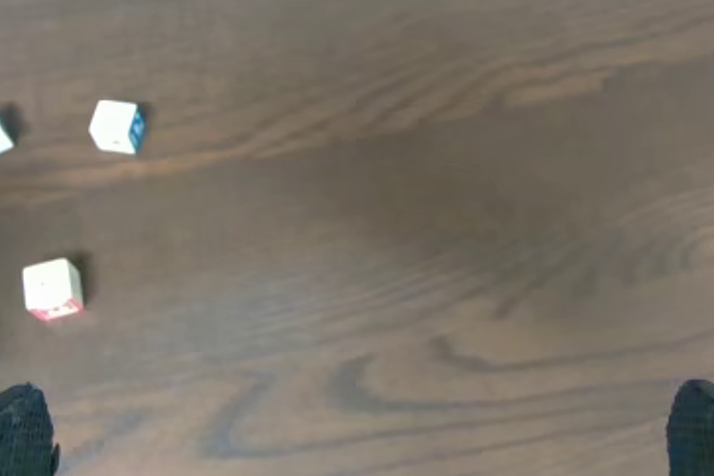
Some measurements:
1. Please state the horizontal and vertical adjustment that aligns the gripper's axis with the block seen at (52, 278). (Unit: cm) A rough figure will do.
left: 21 / down: 16
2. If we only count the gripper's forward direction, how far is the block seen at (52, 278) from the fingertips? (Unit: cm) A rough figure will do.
31
